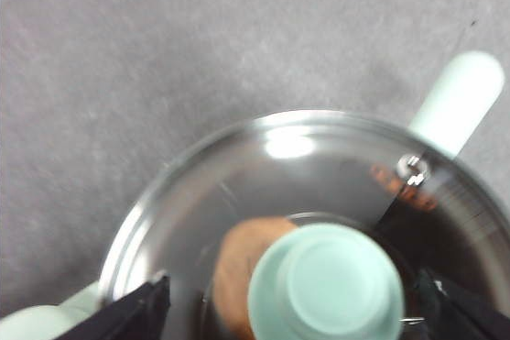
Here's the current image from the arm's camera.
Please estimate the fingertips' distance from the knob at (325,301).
0.013 metres
